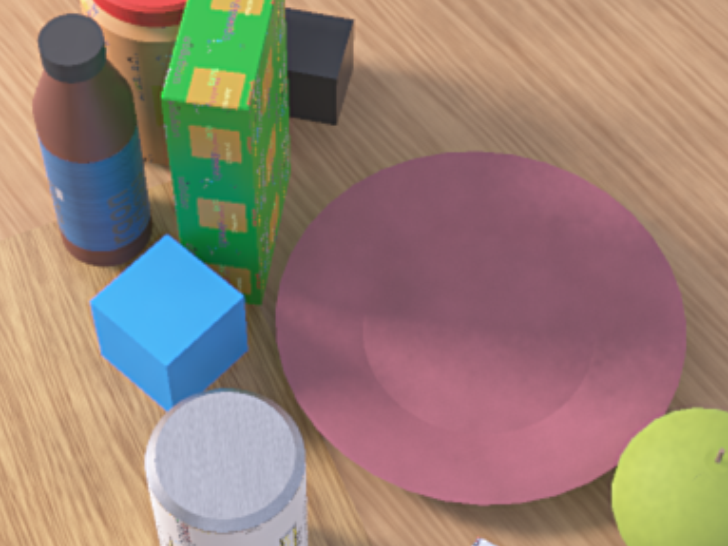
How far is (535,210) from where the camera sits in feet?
3.109

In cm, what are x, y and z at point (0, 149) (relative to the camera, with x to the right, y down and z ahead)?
(-19.5, -6.6, 97.7)

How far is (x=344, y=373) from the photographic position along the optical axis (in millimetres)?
896

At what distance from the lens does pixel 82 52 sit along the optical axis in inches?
32.14

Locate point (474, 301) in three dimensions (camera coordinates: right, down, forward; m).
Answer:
(0.055, 0.014, 0.926)

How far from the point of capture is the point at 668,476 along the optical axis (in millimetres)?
804

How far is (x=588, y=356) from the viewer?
0.910 m

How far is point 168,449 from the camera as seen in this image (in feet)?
2.454

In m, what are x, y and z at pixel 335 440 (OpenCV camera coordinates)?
(-0.014, 0.079, 0.868)

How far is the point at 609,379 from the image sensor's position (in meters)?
0.898

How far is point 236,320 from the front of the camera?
0.880 meters

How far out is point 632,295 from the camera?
0.920m
